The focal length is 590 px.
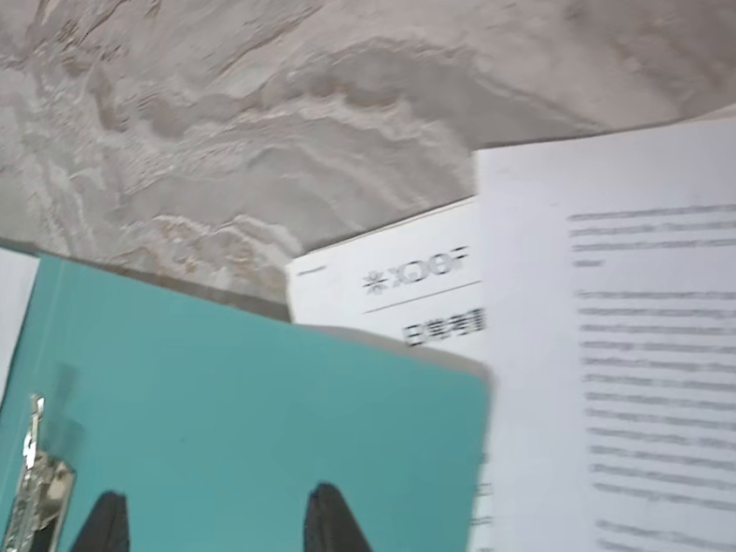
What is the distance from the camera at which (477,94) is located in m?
0.273

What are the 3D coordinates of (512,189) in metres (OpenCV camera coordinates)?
(0.055, -0.035, 0.262)

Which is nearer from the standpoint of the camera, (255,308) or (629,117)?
(629,117)

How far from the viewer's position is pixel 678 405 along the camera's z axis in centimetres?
23.5

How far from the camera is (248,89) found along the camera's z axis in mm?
315

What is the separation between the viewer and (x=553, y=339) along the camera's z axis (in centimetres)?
24.9

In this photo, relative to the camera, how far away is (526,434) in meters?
0.247

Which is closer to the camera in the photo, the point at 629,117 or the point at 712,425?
the point at 712,425

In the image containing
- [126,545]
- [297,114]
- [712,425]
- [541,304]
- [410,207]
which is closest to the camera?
[126,545]

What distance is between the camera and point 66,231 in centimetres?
34.6

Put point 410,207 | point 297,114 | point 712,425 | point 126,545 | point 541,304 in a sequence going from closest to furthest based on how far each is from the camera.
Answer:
point 126,545 → point 712,425 → point 541,304 → point 410,207 → point 297,114

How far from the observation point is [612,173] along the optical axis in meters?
0.251

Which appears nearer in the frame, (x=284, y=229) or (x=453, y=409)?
(x=453, y=409)

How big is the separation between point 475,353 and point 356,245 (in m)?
0.064

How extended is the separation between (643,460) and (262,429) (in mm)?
142

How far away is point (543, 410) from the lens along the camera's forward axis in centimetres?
24.6

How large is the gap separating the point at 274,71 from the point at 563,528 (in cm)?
22.7

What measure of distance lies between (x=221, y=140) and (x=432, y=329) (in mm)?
148

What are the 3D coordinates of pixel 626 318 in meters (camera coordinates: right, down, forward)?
(0.085, 0.012, 0.243)

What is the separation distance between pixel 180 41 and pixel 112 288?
0.494ft

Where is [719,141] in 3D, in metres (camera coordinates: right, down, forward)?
(0.118, -0.047, 0.243)

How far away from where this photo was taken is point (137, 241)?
1.065 ft

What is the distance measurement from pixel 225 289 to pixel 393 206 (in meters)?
0.094
